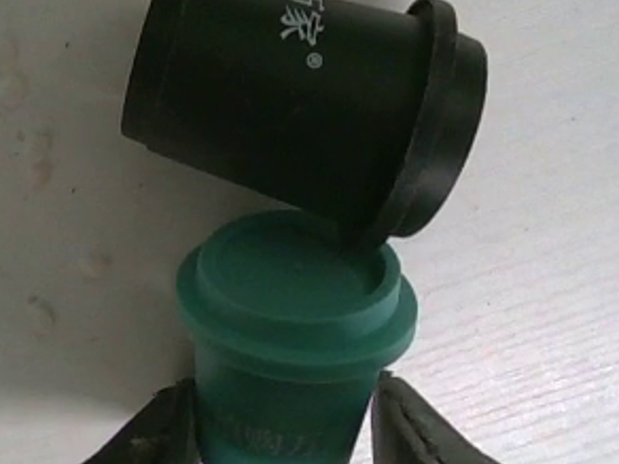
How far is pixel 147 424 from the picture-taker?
0.107 metres

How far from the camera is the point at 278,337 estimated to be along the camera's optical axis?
0.111 meters

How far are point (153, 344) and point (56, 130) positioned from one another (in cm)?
3.7

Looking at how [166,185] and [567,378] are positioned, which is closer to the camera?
[166,185]

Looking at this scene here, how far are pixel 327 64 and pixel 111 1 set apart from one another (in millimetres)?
30

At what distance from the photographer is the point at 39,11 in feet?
0.341

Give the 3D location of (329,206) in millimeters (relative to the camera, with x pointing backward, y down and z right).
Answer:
(-110, -3, 2)

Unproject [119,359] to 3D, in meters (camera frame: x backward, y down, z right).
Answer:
(-0.126, 0.020, -0.029)

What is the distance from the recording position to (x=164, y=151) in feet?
0.356

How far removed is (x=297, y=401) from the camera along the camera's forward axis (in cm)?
11.7

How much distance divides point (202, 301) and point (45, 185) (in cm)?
2.7

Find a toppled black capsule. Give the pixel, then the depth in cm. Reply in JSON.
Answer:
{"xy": [291, 102], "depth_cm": 10.0}

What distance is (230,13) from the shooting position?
99 mm

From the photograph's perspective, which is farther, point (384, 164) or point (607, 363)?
point (607, 363)

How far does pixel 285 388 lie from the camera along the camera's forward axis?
0.115m

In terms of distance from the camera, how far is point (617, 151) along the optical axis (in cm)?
13.3

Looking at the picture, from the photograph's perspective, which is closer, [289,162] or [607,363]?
[289,162]

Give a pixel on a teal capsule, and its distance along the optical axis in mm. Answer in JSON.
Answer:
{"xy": [291, 327], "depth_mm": 110}

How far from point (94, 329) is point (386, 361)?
0.044 metres
